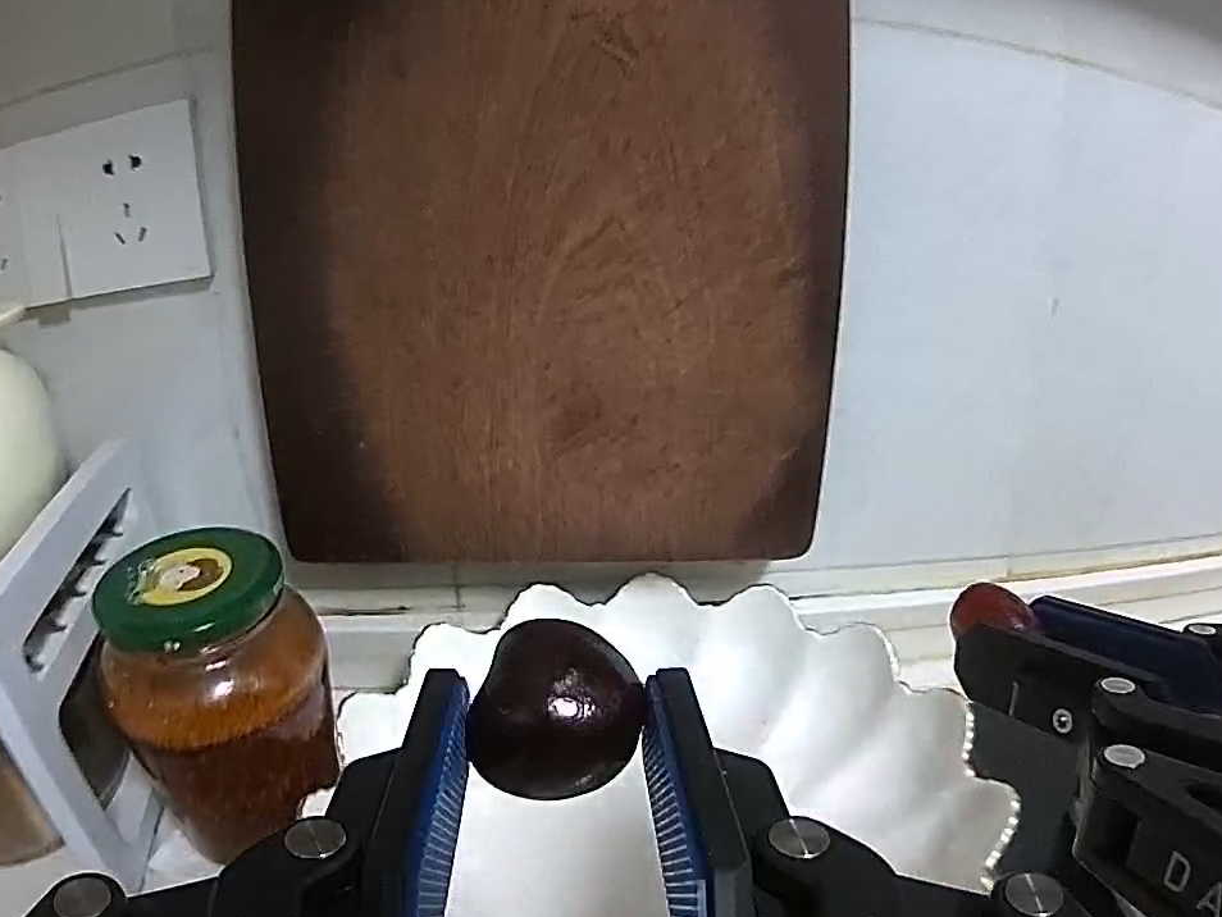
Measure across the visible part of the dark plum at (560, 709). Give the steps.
True span ≈ 2.9 cm
Opposite edges: (522, 798), (595, 632)
Span in the image = √((595 − 522)² + (798 − 632)²) = 181 px
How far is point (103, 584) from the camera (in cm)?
28.5
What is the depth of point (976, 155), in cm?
32.8
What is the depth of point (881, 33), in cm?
30.3
